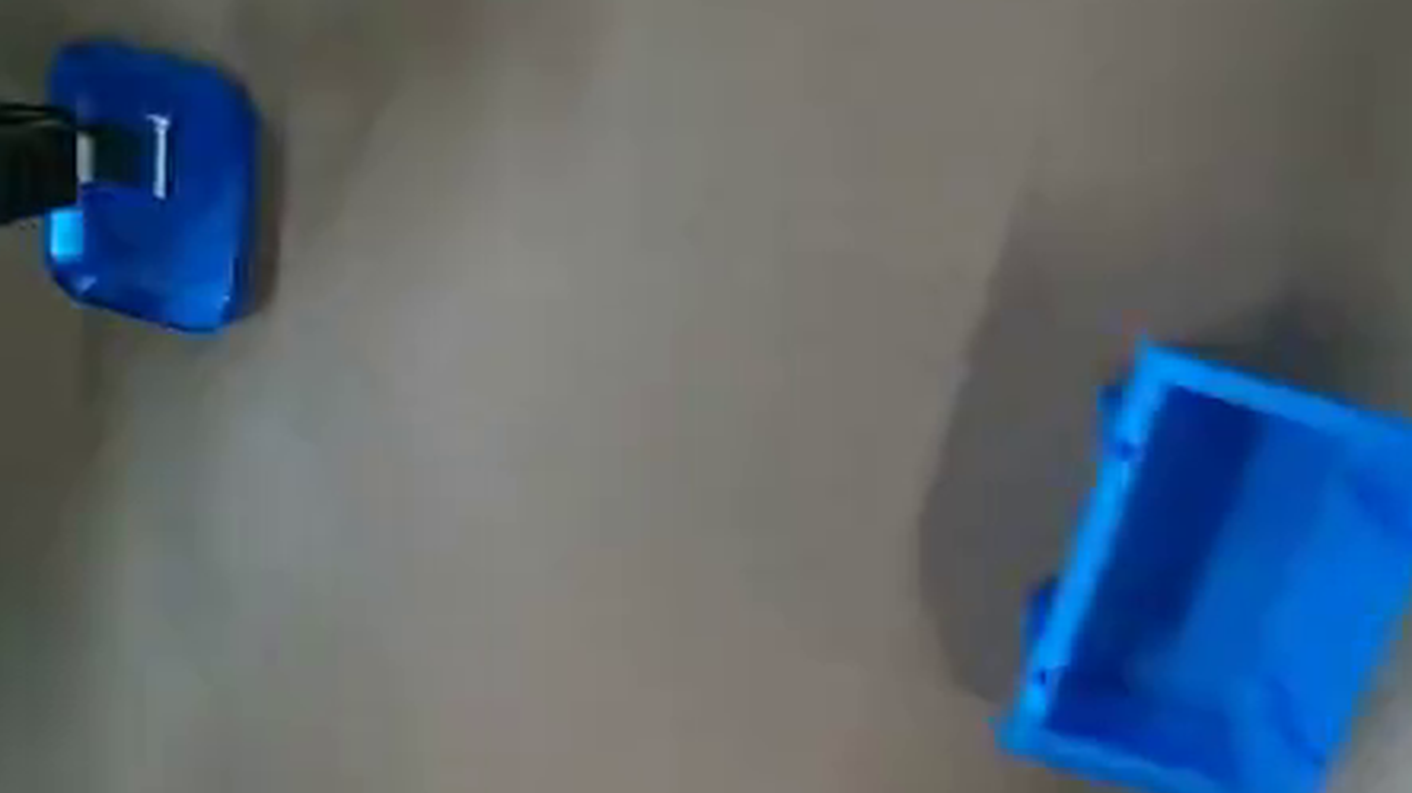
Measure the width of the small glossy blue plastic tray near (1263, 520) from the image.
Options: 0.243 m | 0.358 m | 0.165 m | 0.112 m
0.112 m
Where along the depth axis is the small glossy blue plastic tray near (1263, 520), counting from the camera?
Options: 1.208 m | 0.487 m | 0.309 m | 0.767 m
0.487 m
